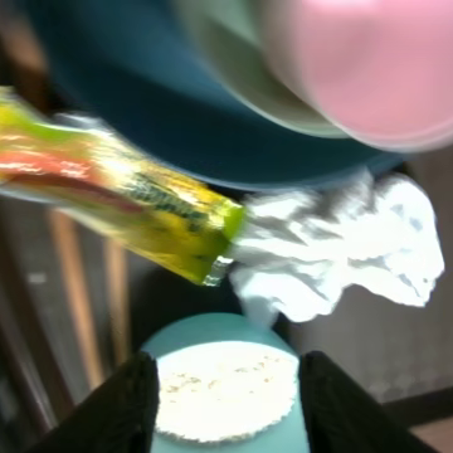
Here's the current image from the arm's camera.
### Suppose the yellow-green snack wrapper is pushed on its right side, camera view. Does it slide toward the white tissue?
no

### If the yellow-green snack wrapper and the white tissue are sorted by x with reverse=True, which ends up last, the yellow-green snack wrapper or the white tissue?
the yellow-green snack wrapper

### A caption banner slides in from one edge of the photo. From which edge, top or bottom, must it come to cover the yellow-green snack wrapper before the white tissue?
top

